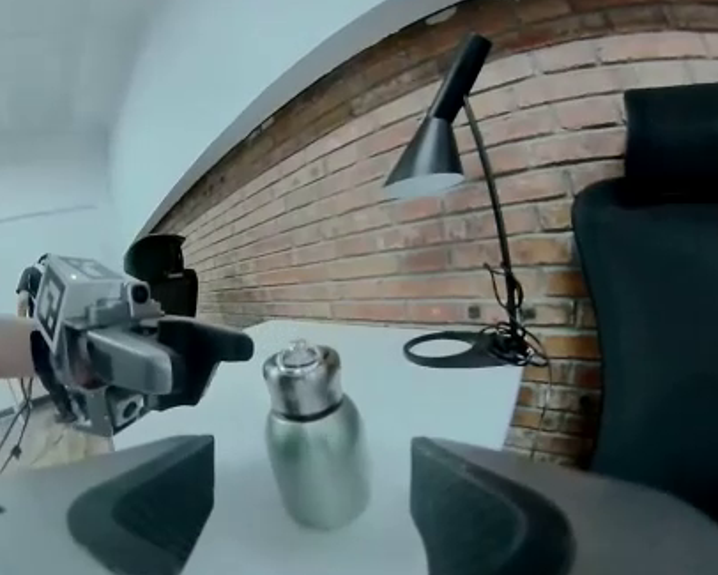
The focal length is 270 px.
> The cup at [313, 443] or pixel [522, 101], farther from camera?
pixel [522, 101]
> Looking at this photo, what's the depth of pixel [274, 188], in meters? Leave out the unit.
0.864
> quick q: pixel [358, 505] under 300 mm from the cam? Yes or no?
yes
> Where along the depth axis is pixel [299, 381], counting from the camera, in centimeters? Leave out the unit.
14.2
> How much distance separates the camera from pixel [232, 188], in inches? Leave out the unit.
39.9
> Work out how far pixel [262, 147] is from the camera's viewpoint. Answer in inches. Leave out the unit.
33.8
